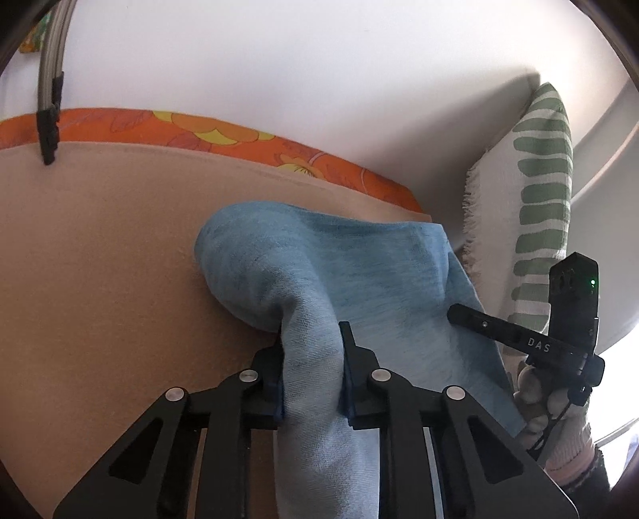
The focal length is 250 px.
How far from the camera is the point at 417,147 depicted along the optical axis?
1.051 feet

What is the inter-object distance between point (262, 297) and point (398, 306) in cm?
10.9

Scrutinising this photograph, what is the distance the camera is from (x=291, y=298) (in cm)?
9.3

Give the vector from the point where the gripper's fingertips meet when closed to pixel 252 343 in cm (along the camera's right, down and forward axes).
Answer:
(-3.6, 1.0, 0.5)

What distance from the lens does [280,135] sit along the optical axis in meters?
0.263

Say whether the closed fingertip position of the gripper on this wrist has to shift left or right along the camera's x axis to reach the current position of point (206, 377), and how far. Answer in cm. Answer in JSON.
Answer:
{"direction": "left", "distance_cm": 5.8}

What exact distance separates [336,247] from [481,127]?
365 mm

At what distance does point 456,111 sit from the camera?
0.863 ft

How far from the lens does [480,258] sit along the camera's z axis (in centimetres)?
32.3

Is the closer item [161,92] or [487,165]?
[161,92]

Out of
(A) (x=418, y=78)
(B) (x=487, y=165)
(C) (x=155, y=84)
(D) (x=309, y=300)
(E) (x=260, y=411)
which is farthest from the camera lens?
(B) (x=487, y=165)

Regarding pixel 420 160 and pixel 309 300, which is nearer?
pixel 309 300

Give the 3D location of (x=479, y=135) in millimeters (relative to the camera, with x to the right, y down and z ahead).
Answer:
(278, -223, 304)

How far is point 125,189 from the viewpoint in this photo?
0.429 feet

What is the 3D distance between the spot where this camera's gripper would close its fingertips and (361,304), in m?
0.043

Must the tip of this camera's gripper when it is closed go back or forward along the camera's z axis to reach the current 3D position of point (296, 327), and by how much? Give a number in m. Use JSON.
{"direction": "back", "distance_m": 0.041}

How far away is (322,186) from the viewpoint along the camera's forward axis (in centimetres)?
25.1

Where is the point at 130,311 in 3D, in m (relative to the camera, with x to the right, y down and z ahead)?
(-0.101, 0.025, 0.105)

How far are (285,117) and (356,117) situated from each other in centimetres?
8.7

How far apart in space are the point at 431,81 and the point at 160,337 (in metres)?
0.373

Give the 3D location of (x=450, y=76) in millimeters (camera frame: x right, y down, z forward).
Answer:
(175, -247, 210)

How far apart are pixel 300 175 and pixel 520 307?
1.201 ft

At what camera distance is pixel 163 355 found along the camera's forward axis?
4.16 inches

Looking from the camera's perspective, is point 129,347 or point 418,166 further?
point 418,166

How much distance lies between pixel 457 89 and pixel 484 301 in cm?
31.7

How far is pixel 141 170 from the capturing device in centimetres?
14.4

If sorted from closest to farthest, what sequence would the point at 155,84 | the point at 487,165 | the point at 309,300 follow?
the point at 309,300, the point at 155,84, the point at 487,165
